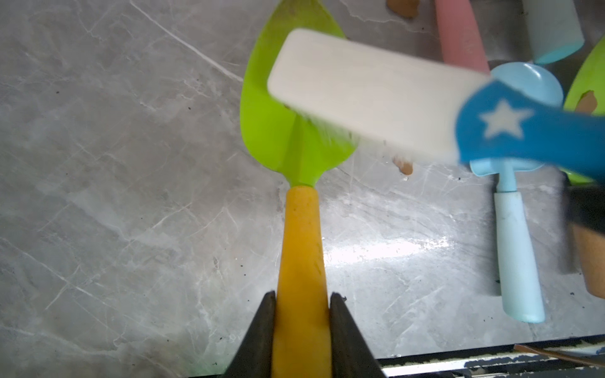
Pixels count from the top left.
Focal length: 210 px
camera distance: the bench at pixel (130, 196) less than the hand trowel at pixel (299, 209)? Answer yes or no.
No.
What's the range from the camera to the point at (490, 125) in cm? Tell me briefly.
The depth is 6.9 cm.
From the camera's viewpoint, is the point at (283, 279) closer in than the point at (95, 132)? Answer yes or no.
Yes.
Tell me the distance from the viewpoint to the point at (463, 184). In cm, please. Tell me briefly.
It's 19.7 cm away.
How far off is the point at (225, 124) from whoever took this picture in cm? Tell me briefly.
About 20.2 cm.
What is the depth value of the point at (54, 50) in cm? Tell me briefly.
It's roughly 20.4 cm from the lens.
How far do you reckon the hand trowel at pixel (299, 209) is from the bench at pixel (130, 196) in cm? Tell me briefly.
Around 20.3 cm.
